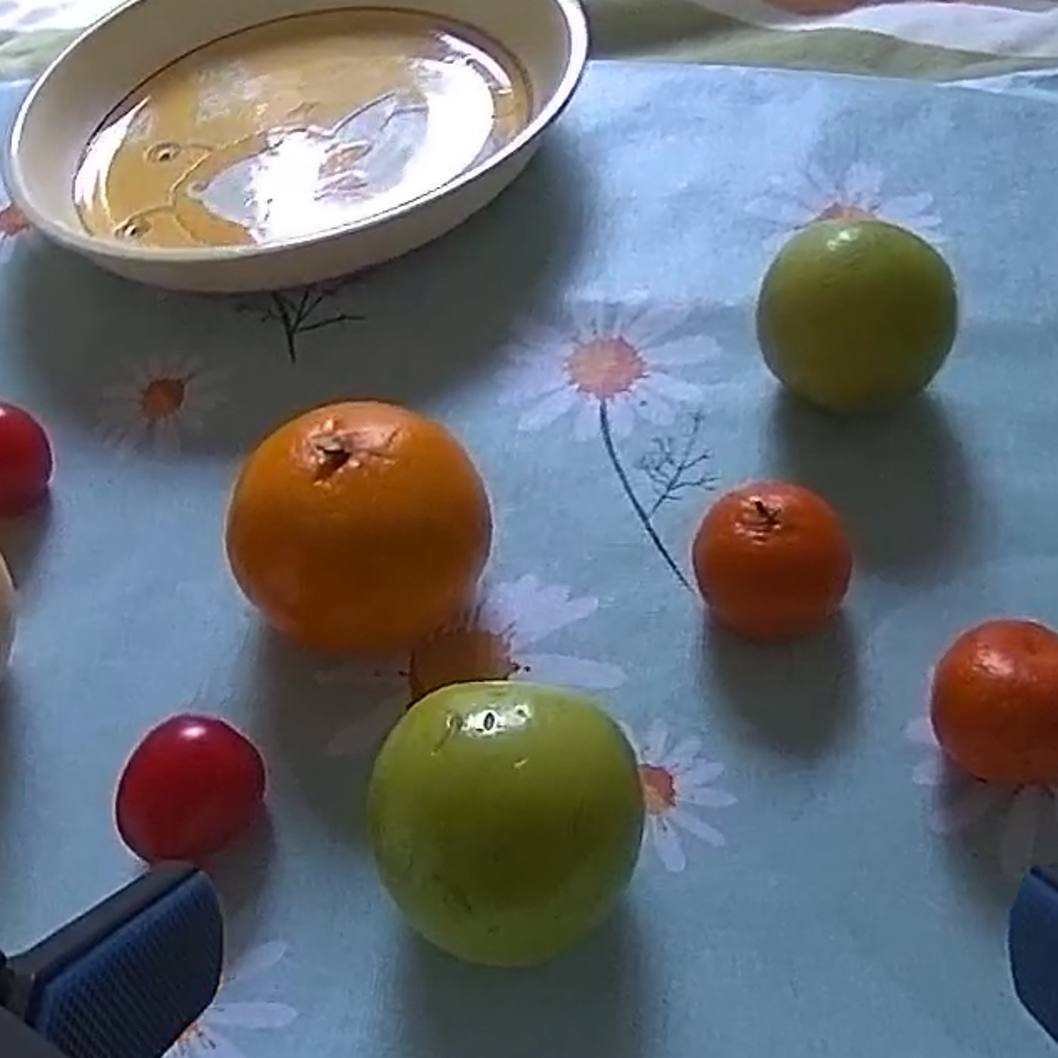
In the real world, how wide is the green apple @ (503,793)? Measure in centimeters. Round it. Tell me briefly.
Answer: Maybe 5 cm.
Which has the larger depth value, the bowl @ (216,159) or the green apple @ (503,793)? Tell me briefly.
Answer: That would be the bowl.
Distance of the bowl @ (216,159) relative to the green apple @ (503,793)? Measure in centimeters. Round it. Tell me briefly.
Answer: That's roughly 28 cm.
